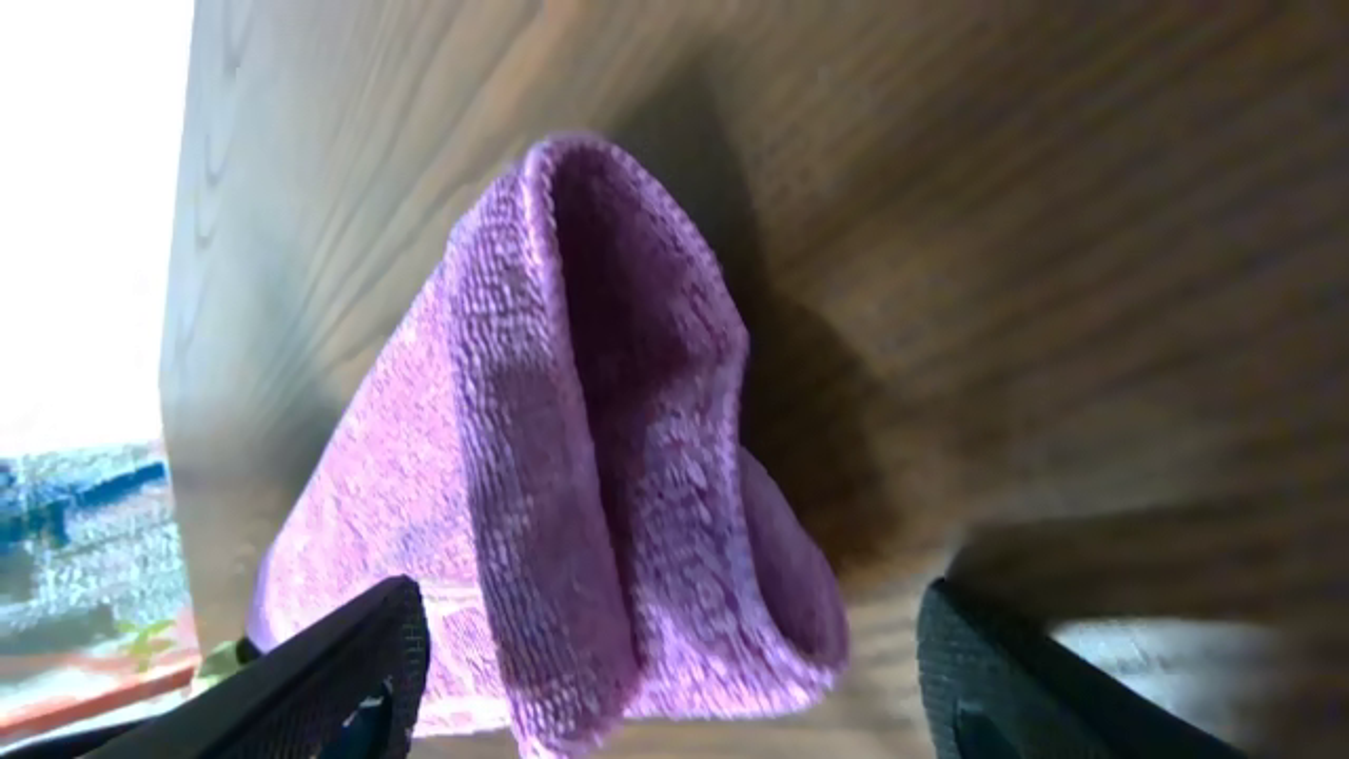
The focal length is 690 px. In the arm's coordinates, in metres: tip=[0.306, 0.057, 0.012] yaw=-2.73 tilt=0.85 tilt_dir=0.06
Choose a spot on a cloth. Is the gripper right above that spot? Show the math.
Cloth: pixel (540, 481)
Spot straight below the gripper: (667, 627)
Offset right in the image ~ -0.015 m
Offset up in the image ~ 0.020 m
Image right, in the arm's axes = (cos(yaw), sin(yaw)) = (cos(-2.73), sin(-2.73)) = (-0.916, -0.400)
Image up, in the arm's axes = (-sin(yaw), cos(yaw)) = (0.400, -0.916)
Move = offset right * image right + offset up * image up = -0.015 * (-0.916, -0.400) + 0.020 * (0.400, -0.916) = (0.022, -0.012) m
Target = tip + move = (0.306, 0.057) + (0.022, -0.012) = (0.328, 0.045) m
Length of the move = sqrt(0.022**2 + (-0.012)**2) = 0.025 m
Lined up (within 0.02 m)? 0.025 >= 0.02, so no
